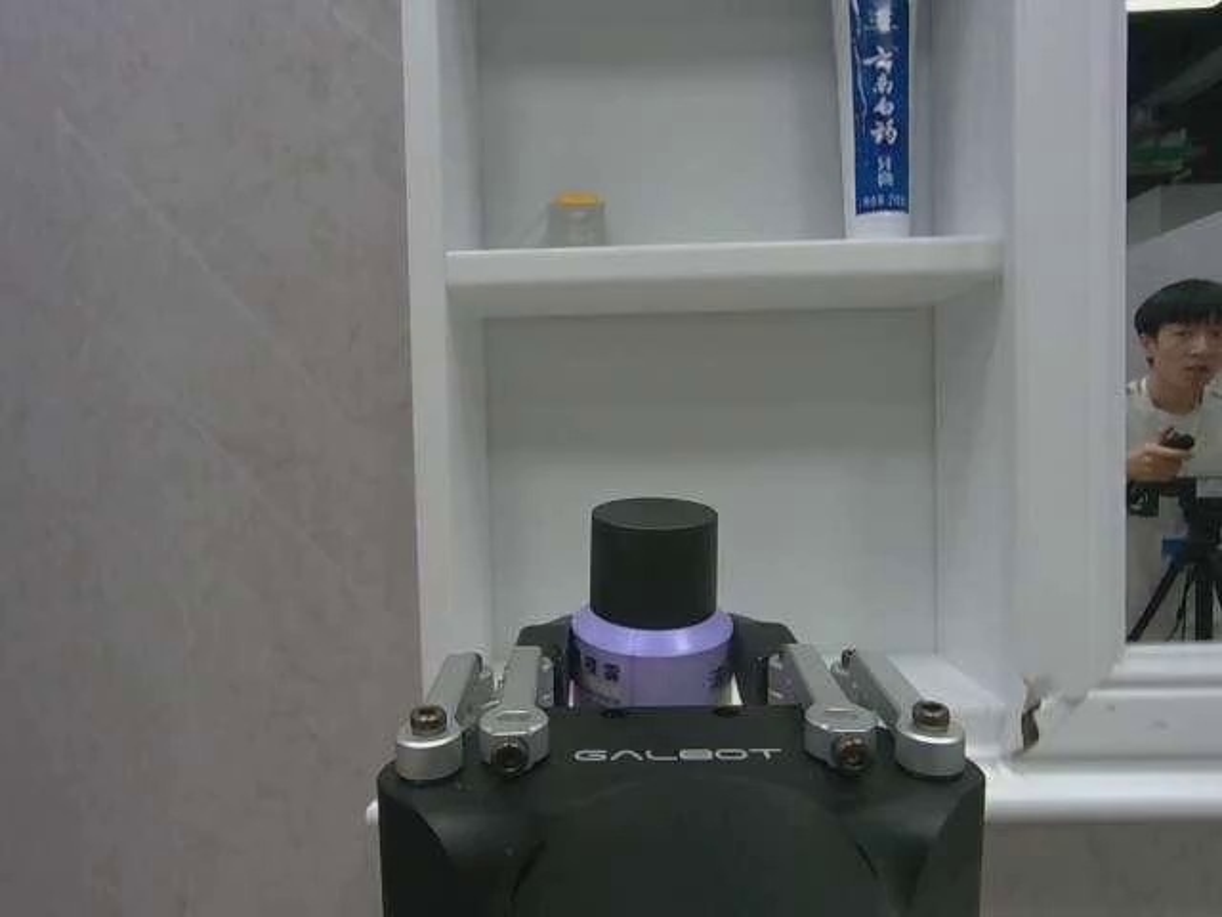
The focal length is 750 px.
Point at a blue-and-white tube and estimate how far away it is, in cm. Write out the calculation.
Pixel: (877, 113)
Edges: (841, 119), (911, 119)
Span in the image = 911 - 841 = 70 px
Actual span ≈ 3.6 cm
Distance = focal length × actual span / span in the image = 750 × 3.6 / 70 = 38.6 cm
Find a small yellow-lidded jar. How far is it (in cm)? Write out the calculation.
Pixel: (577, 218)
Edges: (547, 221), (604, 217)
Span in the image = √((604 - 547)² + (221 - 217)²) = 57 px
Actual span ≈ 3.1 cm
Distance = focal length × actual span / span in the image = 750 × 3.1 / 57 = 40.8 cm
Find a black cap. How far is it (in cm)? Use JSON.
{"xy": [652, 604], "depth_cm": 19.3}
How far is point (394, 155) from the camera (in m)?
0.447
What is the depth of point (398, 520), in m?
0.463
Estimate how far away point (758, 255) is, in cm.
34.8
